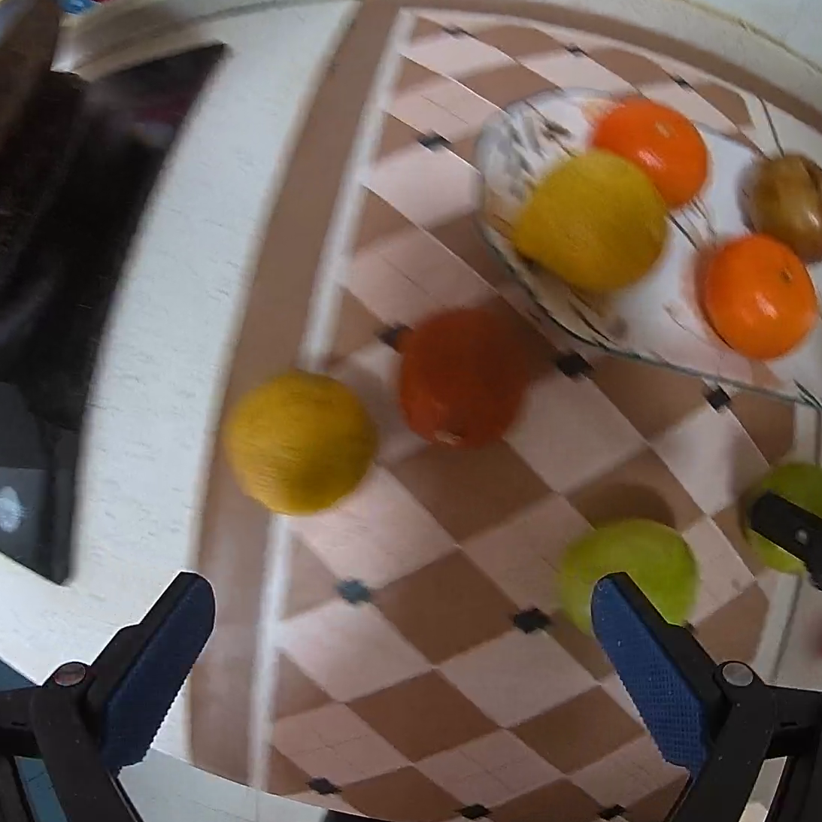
- To get to the yellow fruit at (299, 453) in this view, which way must the dark hob at (59, 383) slide, left or right?
- right
- Someone wants to drag the dark red fruit at (460, 377) to the yellow fruit at (299, 453). Do they drag it right or left in the picture?
- left
- Check this for me: is the dark red fruit at (460, 377) wider than 10 cm? True or false?
- false
- is a 3 cm opening between the fingers too small for the yellow fruit at (299, 453)? True or false?
- true
